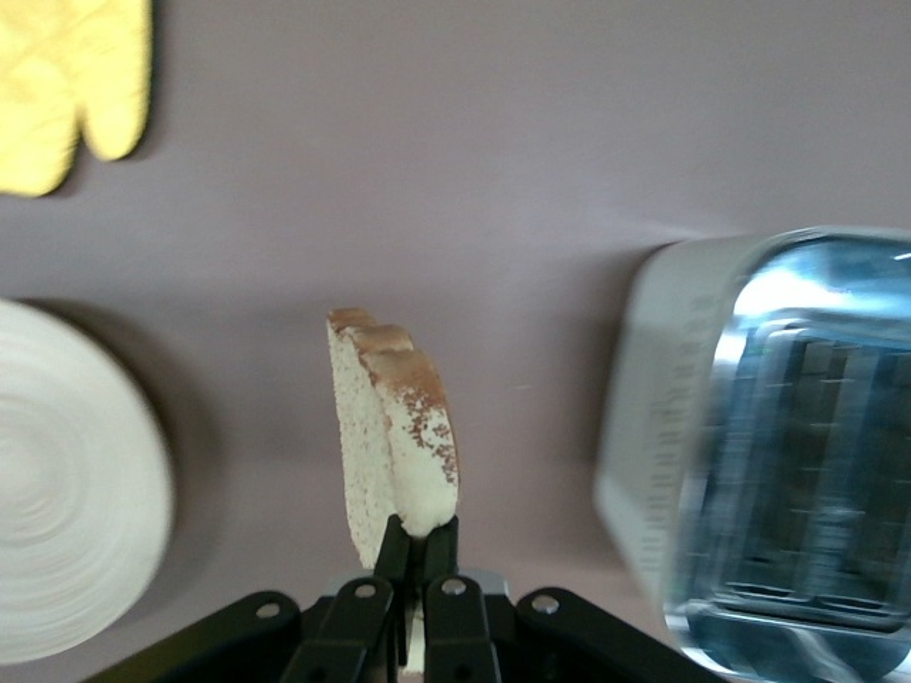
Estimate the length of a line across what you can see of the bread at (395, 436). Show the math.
True span ≈ 6.1 cm
Endpoints: (384, 325), (406, 531)
Apparent span = sqrt((406 - 384)^2 + (531 - 325)^2) = 207 px
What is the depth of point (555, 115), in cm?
42.7
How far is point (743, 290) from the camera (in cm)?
27.1
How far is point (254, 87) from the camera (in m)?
0.43
